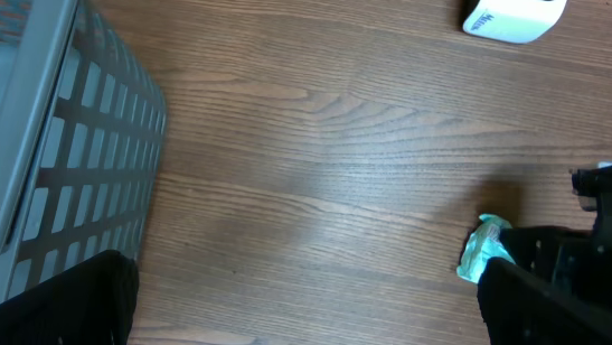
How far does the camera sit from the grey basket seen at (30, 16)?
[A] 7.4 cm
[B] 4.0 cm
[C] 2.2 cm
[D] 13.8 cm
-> D
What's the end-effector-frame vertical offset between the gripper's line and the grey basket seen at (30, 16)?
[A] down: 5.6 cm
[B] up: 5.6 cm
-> B
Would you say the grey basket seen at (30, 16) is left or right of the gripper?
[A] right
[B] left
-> B
